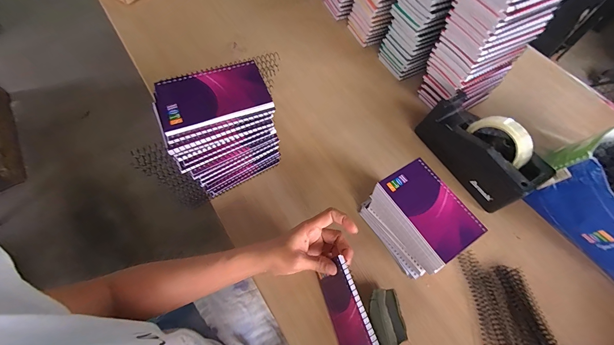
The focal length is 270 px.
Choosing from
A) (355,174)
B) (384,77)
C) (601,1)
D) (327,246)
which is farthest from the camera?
(601,1)

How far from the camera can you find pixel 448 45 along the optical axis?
0.48m

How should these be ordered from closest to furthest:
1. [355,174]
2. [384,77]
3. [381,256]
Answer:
[381,256] → [355,174] → [384,77]

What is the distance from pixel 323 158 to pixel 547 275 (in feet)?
1.38

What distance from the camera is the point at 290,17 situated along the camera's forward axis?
2.396 feet

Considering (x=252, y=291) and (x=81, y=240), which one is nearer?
(x=252, y=291)

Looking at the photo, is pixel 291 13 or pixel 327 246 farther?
pixel 291 13

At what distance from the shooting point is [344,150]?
0.53 m

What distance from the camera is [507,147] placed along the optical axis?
0.43m

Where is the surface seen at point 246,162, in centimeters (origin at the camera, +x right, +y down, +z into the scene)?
(-9.6, -1.6, 43.2)

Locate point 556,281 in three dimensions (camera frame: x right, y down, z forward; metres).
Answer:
(0.410, 0.179, 0.450)

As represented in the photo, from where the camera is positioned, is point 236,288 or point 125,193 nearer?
point 236,288

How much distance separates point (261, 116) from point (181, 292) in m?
0.26

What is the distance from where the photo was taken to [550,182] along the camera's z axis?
1.404 feet

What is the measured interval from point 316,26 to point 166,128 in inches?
22.05

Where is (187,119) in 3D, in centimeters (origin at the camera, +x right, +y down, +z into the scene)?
(-14.0, -6.2, 32.0)

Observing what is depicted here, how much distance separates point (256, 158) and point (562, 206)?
485 millimetres

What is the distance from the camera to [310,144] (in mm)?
514

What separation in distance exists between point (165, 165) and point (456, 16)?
501 mm

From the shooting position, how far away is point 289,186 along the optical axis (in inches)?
19.12

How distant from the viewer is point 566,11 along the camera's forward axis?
5.233 ft

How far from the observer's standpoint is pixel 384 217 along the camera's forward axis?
16.12 inches

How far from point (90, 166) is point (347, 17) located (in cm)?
180.1
